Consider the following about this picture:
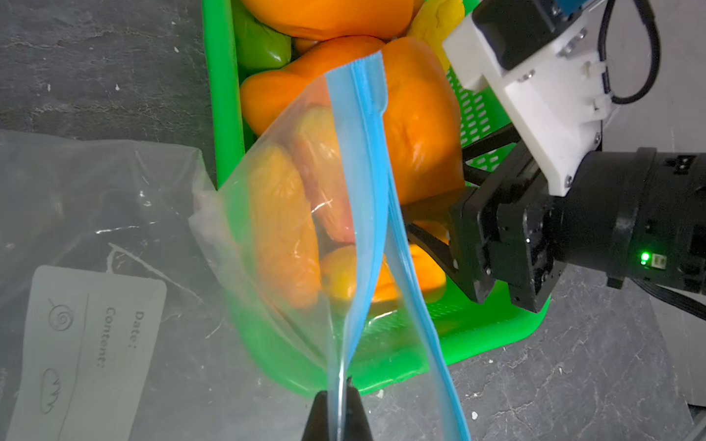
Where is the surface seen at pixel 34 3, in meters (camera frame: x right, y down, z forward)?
(-0.226, -0.144, 0.224)

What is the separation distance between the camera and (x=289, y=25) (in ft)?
0.776

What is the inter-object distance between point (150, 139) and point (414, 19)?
0.238m

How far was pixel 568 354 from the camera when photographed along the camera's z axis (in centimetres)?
42.8

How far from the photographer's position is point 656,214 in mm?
138

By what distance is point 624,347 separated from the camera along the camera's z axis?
1.650 ft

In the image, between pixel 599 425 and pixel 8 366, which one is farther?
pixel 599 425

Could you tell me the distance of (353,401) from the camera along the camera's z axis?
0.280ft

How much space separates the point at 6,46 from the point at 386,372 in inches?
12.36

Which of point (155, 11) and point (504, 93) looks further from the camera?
point (155, 11)

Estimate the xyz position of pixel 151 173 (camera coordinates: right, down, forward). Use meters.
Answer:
(-0.147, -0.032, 0.233)

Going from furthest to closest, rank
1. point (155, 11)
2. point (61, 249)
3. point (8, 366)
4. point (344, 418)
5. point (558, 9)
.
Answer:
point (155, 11) → point (61, 249) → point (8, 366) → point (558, 9) → point (344, 418)

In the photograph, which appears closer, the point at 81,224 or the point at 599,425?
the point at 81,224

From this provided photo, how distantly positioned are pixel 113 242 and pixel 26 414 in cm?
9.7

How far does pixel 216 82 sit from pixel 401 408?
0.903 ft

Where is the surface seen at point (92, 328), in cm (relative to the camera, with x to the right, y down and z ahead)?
(-16.1, 6.2, 19.4)

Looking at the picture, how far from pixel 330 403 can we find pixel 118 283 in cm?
19.3

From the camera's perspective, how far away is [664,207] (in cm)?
13.6

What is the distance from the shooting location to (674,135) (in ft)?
2.043

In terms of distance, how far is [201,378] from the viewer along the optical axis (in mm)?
216

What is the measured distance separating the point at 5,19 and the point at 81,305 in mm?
190

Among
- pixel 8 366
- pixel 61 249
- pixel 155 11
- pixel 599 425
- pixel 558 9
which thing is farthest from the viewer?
pixel 599 425

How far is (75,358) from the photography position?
0.610ft
